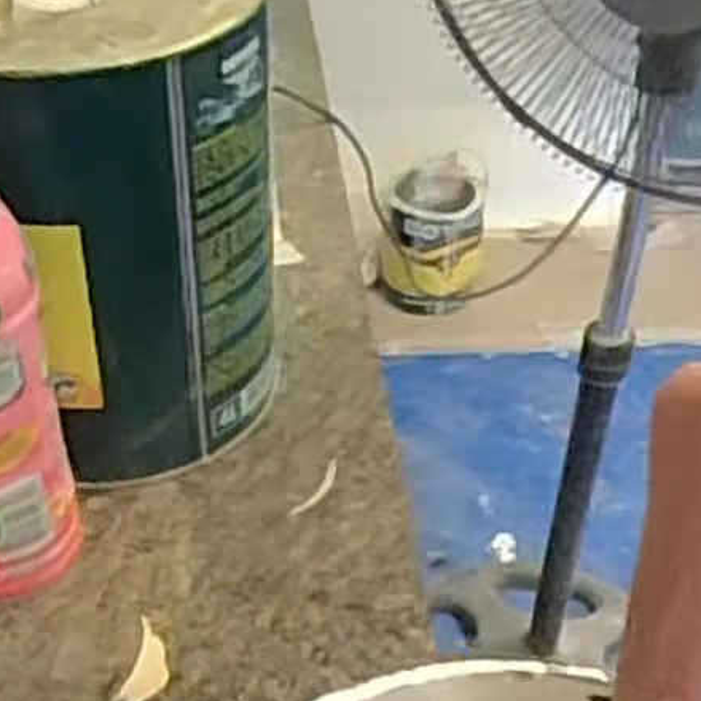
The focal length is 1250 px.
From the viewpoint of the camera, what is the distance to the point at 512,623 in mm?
1656

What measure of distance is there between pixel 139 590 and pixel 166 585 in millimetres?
12

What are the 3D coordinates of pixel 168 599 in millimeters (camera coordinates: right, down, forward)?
(-76, 104, 513)

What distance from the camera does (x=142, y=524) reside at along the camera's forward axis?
1.788 feet

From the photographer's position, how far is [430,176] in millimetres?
2161

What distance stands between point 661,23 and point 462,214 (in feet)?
4.360

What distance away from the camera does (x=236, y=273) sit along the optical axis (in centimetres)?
52.9

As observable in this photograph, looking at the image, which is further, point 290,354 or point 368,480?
point 290,354

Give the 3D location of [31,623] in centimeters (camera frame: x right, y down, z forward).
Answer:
(-13.2, 11.2, 50.1)

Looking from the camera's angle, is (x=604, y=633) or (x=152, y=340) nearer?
(x=152, y=340)

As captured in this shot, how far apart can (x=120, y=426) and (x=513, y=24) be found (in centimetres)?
62.5

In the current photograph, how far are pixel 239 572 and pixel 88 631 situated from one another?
6.9cm

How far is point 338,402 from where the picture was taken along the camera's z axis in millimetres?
616

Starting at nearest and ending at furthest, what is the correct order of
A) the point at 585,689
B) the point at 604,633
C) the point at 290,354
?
the point at 585,689 < the point at 290,354 < the point at 604,633

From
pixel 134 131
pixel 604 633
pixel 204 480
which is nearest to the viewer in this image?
pixel 134 131

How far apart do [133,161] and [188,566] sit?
0.172m

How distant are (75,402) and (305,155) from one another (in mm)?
316

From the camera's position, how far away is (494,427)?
77.13 inches

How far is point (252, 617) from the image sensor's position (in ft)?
1.660

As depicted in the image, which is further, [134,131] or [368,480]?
[368,480]

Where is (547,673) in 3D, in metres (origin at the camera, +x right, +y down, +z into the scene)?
(0.038, 0.063, 0.240)

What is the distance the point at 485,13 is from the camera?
104.4 cm

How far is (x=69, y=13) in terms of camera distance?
1.576ft
